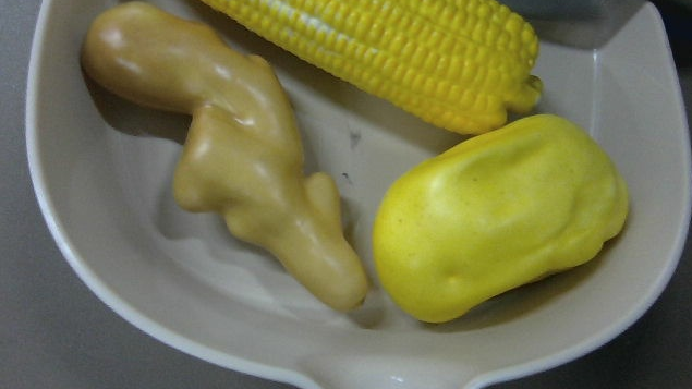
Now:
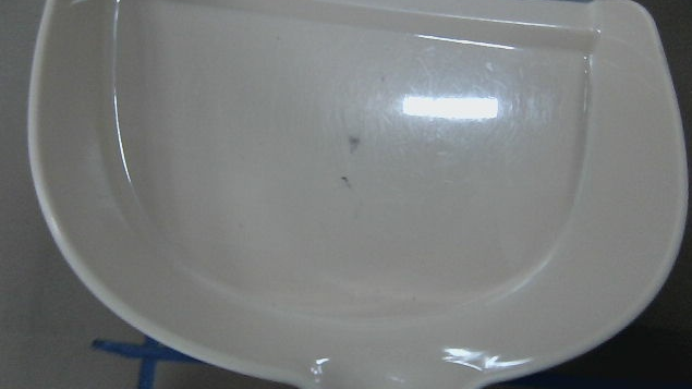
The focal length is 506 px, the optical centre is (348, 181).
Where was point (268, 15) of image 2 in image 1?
out of view
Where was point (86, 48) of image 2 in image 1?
out of view
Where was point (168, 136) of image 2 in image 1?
out of view
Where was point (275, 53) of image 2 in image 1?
out of view
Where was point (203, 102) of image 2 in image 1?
out of view
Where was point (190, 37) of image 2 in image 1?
out of view
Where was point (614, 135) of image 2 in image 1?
out of view
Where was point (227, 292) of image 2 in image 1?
out of view
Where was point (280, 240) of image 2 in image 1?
out of view
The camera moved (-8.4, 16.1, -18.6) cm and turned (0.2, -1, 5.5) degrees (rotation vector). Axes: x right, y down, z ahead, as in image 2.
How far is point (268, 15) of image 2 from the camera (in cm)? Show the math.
Same point in image 1: out of view, so can't triangulate
Depth by eye ≈ 22.2 cm
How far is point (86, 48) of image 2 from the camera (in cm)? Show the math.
Same point in image 1: out of view, so can't triangulate
Depth by eye ≈ 19.9 cm
